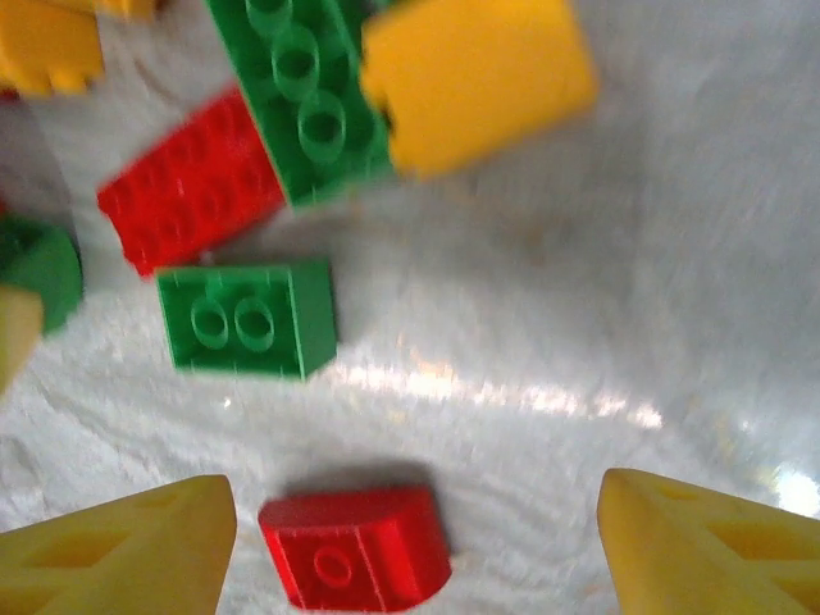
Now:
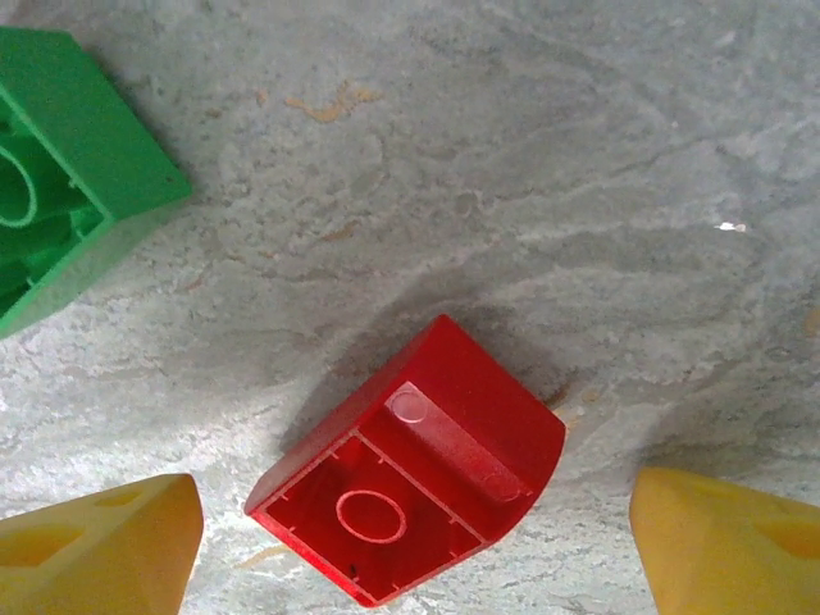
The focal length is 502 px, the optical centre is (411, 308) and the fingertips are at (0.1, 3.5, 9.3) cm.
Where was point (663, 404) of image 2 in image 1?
[505, 586]
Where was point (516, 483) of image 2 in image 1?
[416, 592]
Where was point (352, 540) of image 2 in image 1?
[312, 571]
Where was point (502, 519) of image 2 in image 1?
[399, 605]
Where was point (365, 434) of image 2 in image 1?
[359, 535]
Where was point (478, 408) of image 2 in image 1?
[418, 547]
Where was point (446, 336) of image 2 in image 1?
[422, 500]
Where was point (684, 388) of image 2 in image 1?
[519, 585]
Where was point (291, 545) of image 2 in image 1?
[275, 554]
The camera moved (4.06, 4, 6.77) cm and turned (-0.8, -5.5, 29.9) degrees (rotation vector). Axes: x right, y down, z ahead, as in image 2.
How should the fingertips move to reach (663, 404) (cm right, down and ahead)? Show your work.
Same point in image 1: (505, 586)
Lens distortion: small
With the camera's turn undone = (505, 586) rotated by (0.8, 5.5, -29.9) degrees = (683, 488)
Disparity in y = 488 − 404 = 84 px
Pixels from centre = 488 − 308 = 180 px
Depth = (focal length × move down − pixels from centre × move ahead) / disparity = (502 × 4 − 180 × 6.77) / 84 = (2008 − 1218.6) / 84 = 789.4 / 84 = 9.4 cm
Right of the camera = (x − centre x) × depth / focal length = (663 − 411) × 9.4 / 502 = 4.7 cm
Down from the camera = (y − centre y) × depth / focal length = (404 − 308) × 9.4 / 502 = 1.8 cm
Offset = (right, down, depth) − fingertips = (4.7, 1.8, 9.4) − (0.1, 3.5, 9.3) = (4.6, -1.7, 0.1) cm
Between the fingers? maybe
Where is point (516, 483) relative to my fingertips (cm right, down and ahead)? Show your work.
Same point in image 1: (416, 592)
Lens distortion: small
With the camera's turn undone = (416, 592) rotated by (0.8, 5.5, -29.9) degrees = (603, 535)
Disparity in x = 603 − 516 = 87 px
Pixels from centre = 603 − 411 = 192 px
Depth = (focal length × move right − pixels from centre × move ahead) / disparity = (502 × 4.06 − 192 × 6.77) / 87 = (2038.12 − 1299.84) / 87 = 738.28 / 87 = 8.5 cm
Right of the camera = (x − centre x) × depth / focal length = (516 − 411) × 8.5 / 502 = 1.8 cm
Down from the camera = (y − centre y) × depth / focal length = (483 − 308) × 8.5 / 502 = 3.0 cm
Offset = (right, down, depth) − fingertips = (1.8, 3.0, 8.5) − (0.1, 3.5, 9.3) = (1.7, -0.5, -0.8) cm
Between the fingers? yes
